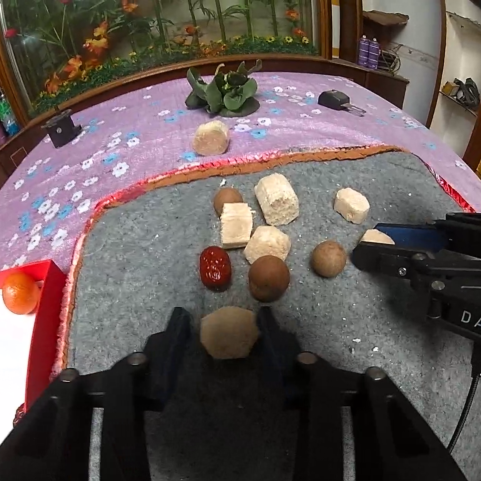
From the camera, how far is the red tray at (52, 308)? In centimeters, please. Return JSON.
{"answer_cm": 12.9}
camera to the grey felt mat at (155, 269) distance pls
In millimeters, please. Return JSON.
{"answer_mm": 154}
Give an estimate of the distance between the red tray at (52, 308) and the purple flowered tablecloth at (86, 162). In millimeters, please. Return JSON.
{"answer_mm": 234}
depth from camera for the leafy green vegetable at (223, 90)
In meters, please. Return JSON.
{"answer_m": 0.309}
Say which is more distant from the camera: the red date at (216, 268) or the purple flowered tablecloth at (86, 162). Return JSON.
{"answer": "purple flowered tablecloth"}
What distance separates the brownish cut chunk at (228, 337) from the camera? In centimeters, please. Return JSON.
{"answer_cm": 10.6}
